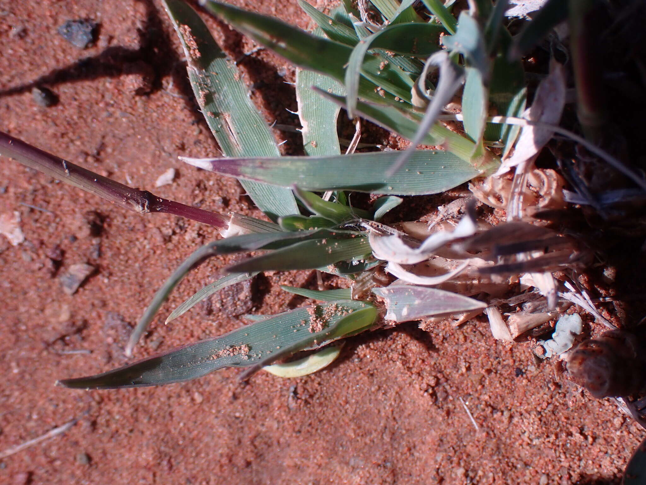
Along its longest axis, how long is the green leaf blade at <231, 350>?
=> approx. 4 cm
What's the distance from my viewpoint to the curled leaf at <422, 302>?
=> approx. 6 cm
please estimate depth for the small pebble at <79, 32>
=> approx. 8 cm
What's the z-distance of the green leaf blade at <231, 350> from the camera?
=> approx. 6 cm
